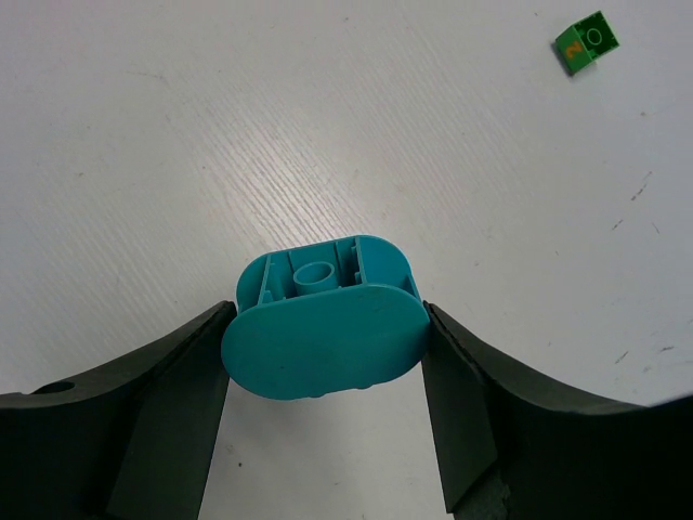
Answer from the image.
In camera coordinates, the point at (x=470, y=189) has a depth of 31.1 centimetres.
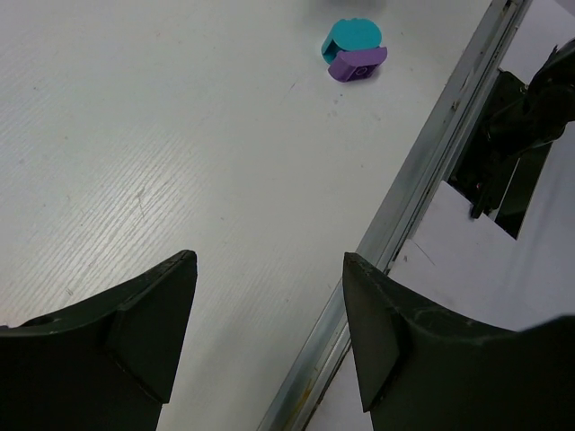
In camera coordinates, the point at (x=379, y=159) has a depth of 40.6 centimetres.
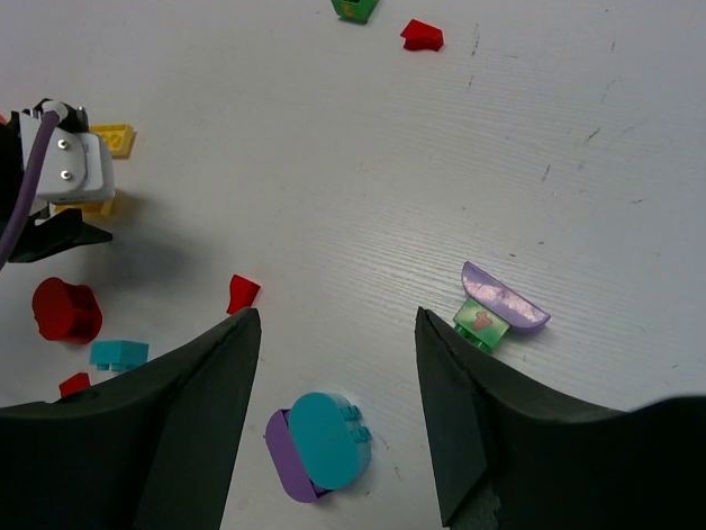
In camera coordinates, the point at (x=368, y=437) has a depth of 30.2 centimetres.
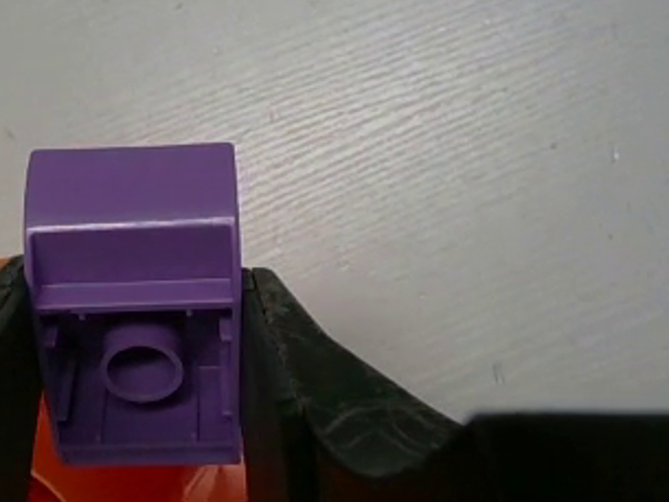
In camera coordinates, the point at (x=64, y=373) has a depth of 14.0 centimetres.
